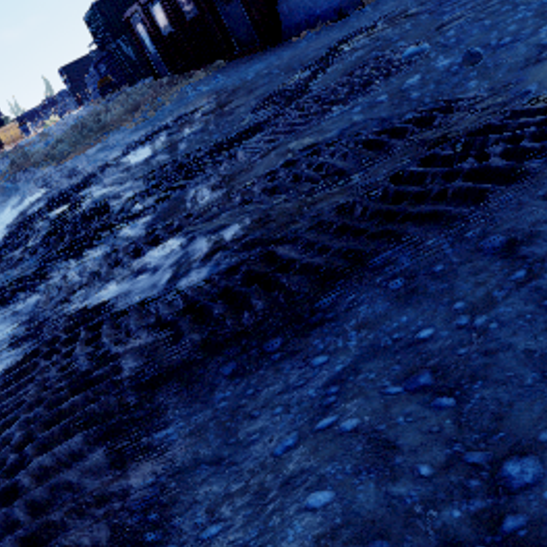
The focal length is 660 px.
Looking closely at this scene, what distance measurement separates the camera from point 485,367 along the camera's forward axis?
1826mm

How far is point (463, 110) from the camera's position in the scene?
367 cm

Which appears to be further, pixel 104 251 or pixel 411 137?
pixel 104 251

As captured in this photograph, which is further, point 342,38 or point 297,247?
point 342,38

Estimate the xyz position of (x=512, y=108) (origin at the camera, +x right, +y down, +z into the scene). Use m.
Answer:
(1.06, -0.77, 3.16)

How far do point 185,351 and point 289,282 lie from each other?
0.47 metres

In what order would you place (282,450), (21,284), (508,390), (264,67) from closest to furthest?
(508,390)
(282,450)
(21,284)
(264,67)

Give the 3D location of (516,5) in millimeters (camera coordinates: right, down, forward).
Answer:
(1822, -2080, 5247)

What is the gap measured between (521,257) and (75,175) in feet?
25.6

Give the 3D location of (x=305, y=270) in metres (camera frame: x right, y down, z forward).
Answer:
(0.11, -0.03, 2.66)

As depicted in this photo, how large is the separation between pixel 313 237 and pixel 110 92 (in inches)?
1511

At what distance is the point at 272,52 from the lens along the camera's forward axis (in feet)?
38.8

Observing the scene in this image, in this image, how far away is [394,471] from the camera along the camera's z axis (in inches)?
62.4

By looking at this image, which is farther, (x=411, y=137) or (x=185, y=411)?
(x=411, y=137)

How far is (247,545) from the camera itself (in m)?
1.54

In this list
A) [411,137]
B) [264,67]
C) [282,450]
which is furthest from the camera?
[264,67]

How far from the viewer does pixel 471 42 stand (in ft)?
16.1

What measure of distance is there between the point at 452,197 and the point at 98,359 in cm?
154

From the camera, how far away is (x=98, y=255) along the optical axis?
171 inches

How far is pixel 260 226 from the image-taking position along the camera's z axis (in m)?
3.37

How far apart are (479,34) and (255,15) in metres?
8.63

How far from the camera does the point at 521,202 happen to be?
2.39 m

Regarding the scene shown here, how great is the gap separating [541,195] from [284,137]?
3.33m
